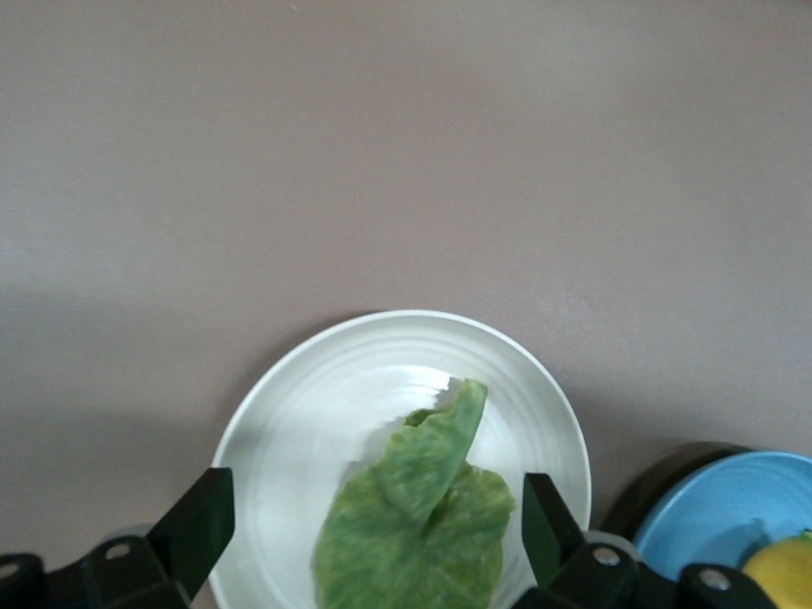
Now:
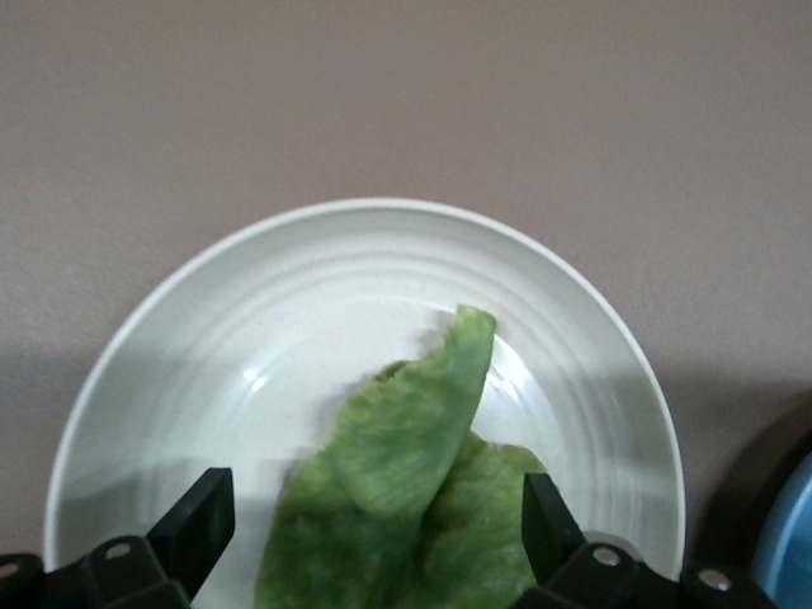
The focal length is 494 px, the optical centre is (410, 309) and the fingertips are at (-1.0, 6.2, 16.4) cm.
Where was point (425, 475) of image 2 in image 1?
[436, 487]
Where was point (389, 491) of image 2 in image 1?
[412, 495]
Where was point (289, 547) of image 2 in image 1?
[341, 525]
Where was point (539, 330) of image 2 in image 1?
[513, 395]
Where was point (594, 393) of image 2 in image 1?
[543, 440]
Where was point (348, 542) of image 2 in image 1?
[380, 524]
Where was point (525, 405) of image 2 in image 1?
[499, 443]
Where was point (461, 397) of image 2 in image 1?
[461, 439]
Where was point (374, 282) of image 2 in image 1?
[411, 356]
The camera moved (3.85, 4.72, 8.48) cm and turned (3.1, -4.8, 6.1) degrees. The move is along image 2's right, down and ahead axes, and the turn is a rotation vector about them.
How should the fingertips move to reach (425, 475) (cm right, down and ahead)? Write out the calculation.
Match in image 1: (436, 487)
Lens distortion: small
Without the rotation = (436, 487) rotated by (-3.1, 4.8, -6.1) degrees = (500, 514)
Disparity in x = 500 − 425 = 75 px
Pixels from centre = 500 − 410 = 90 px
Depth = (focal length × move right − pixels from centre × move ahead) / disparity = (494 × 3.85 − 90 × 8.48) / 75 = (1901.9 − 763.2) / 75 = 1138.7 / 75 = 15.2 cm
Right of the camera = (x − centre x) × depth / focal length = (425 − 410) × 15.2 / 494 = 0.5 cm
Down from the camera = (y − centre y) × depth / focal length = (475 − 309) × 15.2 / 494 = 5.1 cm
From the fingertips = (right, down, depth) − fingertips = (0.5, 5.1, 15.2) − (-1.0, 6.2, 16.4) = (1.5, -1.1, -1.2) cm
Between the fingers? maybe
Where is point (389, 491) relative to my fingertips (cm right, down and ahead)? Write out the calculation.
Match in image 1: (412, 495)
Lens distortion: small
Without the rotation = (412, 495) rotated by (-3.1, 4.8, -6.1) degrees = (476, 524)
Disparity in x = 476 − 389 = 87 px
Pixels from centre = 476 − 410 = 66 px
Depth = (focal length × move right − pixels from centre × move ahead) / disparity = (494 × 3.85 − 66 × 8.48) / 87 = (1901.9 − 559.68) / 87 = 1342.22 / 87 = 15.4 cm
Right of the camera = (x − centre x) × depth / focal length = (389 − 410) × 15.4 / 494 = -0.7 cm
Down from the camera = (y − centre y) × depth / focal length = (491 − 309) × 15.4 / 494 = 5.7 cm
From the fingertips = (right, down, depth) − fingertips = (-0.7, 5.7, 15.4) − (-1.0, 6.2, 16.4) = (0.3, -0.5, -1.0) cm
Between the fingers? yes
